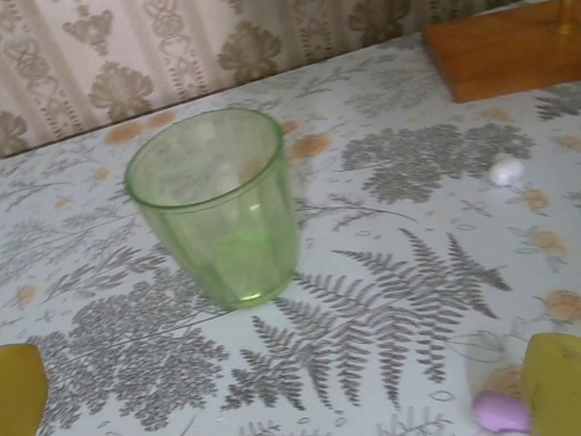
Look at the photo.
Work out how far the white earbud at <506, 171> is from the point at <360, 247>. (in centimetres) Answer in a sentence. Measured point to point, the white earbud at <506, 171> and the point at <360, 247> are 10.3 centimeters apart.
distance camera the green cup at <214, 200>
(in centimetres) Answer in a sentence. In camera coordinates, the green cup at <214, 200> has a depth of 20.9 centimeters.
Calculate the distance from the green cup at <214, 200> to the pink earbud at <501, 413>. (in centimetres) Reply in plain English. Straight-line distance, the green cup at <214, 200> to the pink earbud at <501, 413>: 14.6 centimeters.
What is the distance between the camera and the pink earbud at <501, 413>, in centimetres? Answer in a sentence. The distance between the lens and the pink earbud at <501, 413> is 19.7 centimeters.
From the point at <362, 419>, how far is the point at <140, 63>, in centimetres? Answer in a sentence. The distance of the point at <362, 419> from the point at <140, 63> is about 40.4 centimeters.
